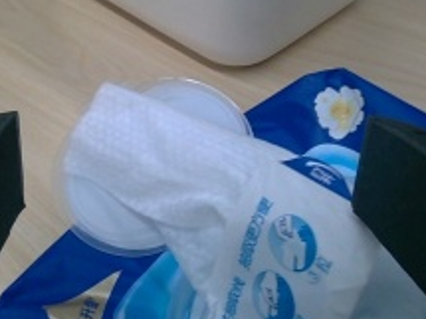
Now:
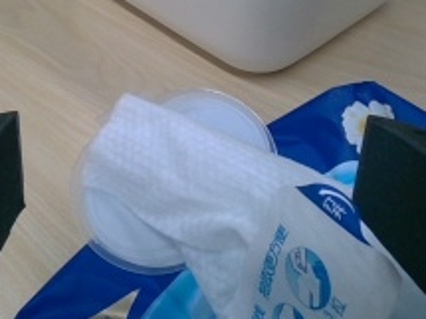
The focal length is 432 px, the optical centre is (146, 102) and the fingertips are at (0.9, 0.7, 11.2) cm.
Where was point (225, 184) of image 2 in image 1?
[202, 164]
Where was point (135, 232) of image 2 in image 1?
[117, 216]
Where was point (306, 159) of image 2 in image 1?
[281, 142]
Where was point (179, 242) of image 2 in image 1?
[159, 222]
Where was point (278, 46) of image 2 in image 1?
[254, 41]
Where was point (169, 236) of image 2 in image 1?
[149, 217]
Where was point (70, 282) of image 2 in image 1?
[53, 265]
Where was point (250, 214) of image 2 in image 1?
[227, 193]
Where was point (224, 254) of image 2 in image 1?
[203, 232]
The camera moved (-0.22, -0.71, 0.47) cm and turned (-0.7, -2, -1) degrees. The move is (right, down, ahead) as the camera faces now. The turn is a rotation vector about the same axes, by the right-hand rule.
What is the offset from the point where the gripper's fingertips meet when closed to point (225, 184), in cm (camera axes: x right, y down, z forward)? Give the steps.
Same point in image 1: (202, 164)
Lens distortion: small
With the camera's turn undone = (202, 164) rotated by (0.7, 2, 1) degrees = (216, 160)
Parallax in y = 160 - 184 = -24 px
Pixels from centre = 160 - 102 = 58 px
Depth = (focal length * move down - pixels from centre * move ahead) / parallax = (432 * (-0.71) - 58 * 0.47) / (-24) = (-306.72 - 27.26) / (-24) = -333.98 / (-24) = 13.9 cm
Right of the camera = (x - centre x) * depth / focal length = (225 - 146) * 13.9 / 432 = 2.5 cm
Down from the camera = (y - centre y) * depth / focal length = (184 - 102) * 13.9 / 432 = 2.6 cm
Offset = (right, down, depth) - fingertips = (2.5, 2.6, 13.9) - (0.9, 0.7, 11.2) = (1.6, 1.9, 2.7) cm
Between the fingers? no
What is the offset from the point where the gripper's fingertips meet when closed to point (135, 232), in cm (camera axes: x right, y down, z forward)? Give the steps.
Same point in image 1: (117, 216)
Lens distortion: small
With the camera's turn undone = (117, 216) rotated by (0.7, 2, 1) degrees = (130, 210)
Parallax in y = 210 - 232 = -22 px
Pixels from centre = 210 - 102 = 108 px
Depth = (focal length * move down - pixels from centre * move ahead) / parallax = (432 * (-0.71) - 108 * 0.47) / (-22) = (-306.72 - 50.76) / (-22) = -357.48 / (-22) = 16.2 cm
Right of the camera = (x - centre x) * depth / focal length = (135 - 146) * 16.2 / 432 = -0.4 cm
Down from the camera = (y - centre y) * depth / focal length = (232 - 102) * 16.2 / 432 = 4.9 cm
Offset = (right, down, depth) - fingertips = (-0.4, 4.9, 16.2) - (0.9, 0.7, 11.2) = (-1.3, 4.2, 5.0) cm
Between the fingers? no
